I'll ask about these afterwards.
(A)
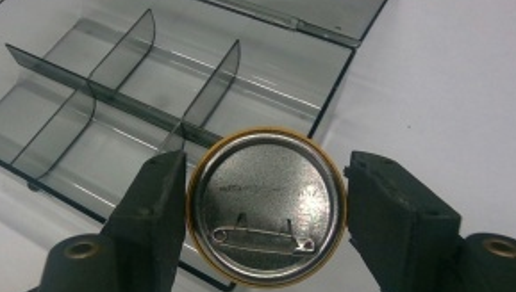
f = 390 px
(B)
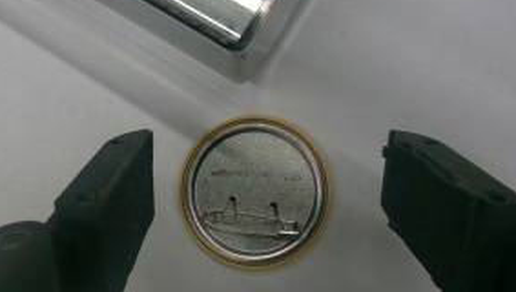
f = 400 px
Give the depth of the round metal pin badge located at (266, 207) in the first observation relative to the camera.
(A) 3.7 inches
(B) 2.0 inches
(A)
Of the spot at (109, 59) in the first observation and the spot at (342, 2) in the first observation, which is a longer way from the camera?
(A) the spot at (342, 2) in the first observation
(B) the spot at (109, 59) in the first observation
(A)
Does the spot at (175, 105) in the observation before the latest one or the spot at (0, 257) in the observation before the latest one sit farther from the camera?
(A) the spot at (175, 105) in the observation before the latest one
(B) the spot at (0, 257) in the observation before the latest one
(A)
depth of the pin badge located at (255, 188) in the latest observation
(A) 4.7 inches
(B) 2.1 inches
(A)
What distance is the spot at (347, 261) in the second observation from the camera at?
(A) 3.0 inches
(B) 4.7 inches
(B)
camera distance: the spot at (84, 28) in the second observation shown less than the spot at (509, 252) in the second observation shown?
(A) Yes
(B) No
(B)
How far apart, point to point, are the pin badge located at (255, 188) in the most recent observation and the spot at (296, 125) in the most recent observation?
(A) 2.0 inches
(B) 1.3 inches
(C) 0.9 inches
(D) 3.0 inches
(C)
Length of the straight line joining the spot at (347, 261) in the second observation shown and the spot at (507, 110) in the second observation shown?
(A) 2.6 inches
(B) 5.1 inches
(A)
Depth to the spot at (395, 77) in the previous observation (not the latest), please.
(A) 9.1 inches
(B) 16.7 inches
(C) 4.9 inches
(A)
